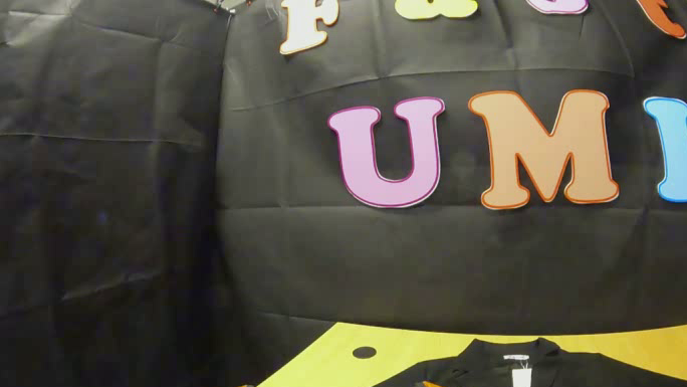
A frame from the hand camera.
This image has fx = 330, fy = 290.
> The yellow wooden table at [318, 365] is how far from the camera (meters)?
Around 0.549 meters.
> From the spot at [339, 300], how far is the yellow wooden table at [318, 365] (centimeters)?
Around 26.9 centimeters.
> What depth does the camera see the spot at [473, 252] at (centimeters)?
Around 67.5 centimeters.
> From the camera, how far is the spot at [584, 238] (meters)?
Around 0.555 meters.
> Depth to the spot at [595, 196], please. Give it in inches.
Around 21.6 inches.
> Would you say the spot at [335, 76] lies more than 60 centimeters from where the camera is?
Yep.
